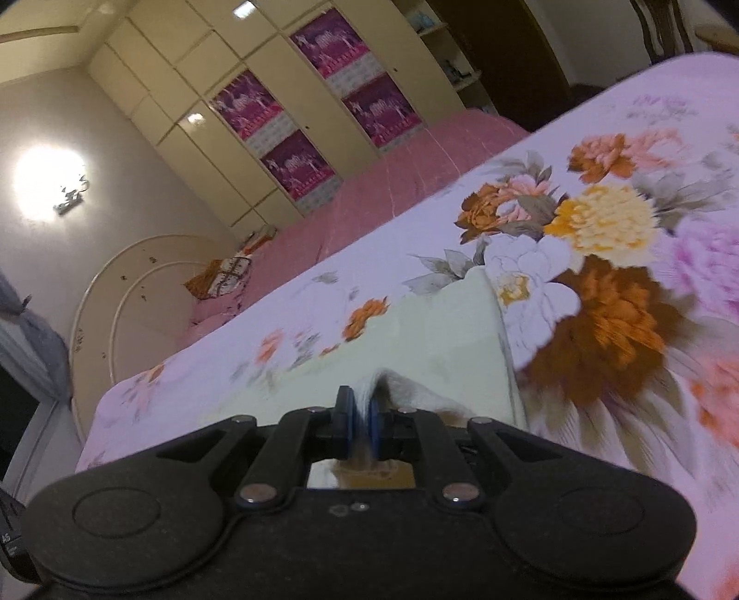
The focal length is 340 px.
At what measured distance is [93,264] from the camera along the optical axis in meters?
1.355

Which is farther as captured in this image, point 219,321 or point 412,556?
point 219,321

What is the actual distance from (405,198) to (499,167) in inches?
33.19

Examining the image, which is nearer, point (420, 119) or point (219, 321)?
point (219, 321)

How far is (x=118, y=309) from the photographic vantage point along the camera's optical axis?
137.7 cm

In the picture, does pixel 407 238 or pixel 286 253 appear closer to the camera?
pixel 407 238

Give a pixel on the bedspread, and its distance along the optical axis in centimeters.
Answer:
(614, 221), 23.7 centimeters

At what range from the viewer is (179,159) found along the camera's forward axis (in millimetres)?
2210

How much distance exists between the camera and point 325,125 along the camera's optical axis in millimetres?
2165

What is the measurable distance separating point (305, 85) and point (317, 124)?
309 millimetres

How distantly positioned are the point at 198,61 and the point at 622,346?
278.5cm

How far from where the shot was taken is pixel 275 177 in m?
2.397

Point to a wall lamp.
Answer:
(48, 180)

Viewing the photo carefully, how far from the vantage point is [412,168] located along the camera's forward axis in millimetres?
1430

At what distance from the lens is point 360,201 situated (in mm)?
1505

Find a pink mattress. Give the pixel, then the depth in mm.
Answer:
(393, 184), 1423 mm

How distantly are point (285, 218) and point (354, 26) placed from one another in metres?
1.590

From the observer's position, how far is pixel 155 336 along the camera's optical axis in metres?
1.528

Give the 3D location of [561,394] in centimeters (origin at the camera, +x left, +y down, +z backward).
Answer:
(-12.6, 5.0, -18.8)

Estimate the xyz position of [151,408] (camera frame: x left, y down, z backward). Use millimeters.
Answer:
(439, 193, -598)
